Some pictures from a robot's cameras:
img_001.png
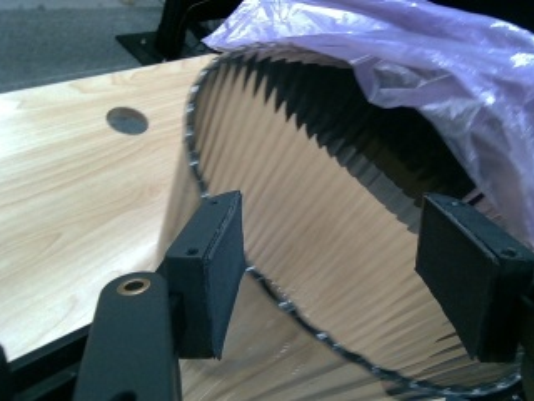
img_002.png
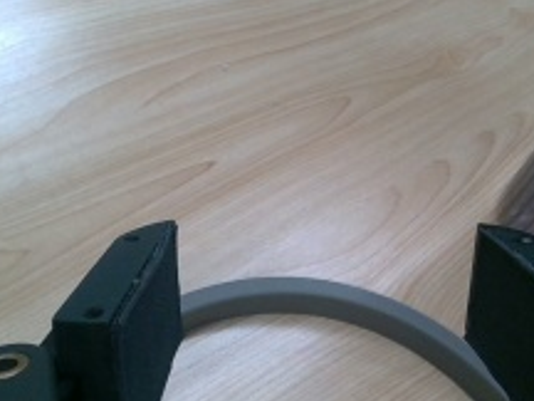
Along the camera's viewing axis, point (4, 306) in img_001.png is 12.1 in out.
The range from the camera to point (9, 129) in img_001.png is 16.0 in.
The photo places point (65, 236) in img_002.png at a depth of 8.5 in.
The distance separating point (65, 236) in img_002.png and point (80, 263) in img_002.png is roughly 0.6 in.
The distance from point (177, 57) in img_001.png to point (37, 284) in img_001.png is 61.0 in.
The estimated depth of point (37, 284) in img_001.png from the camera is 12.8 in.
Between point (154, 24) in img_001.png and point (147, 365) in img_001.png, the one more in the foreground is point (147, 365) in img_001.png.
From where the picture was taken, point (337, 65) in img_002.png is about 12.9 in away.
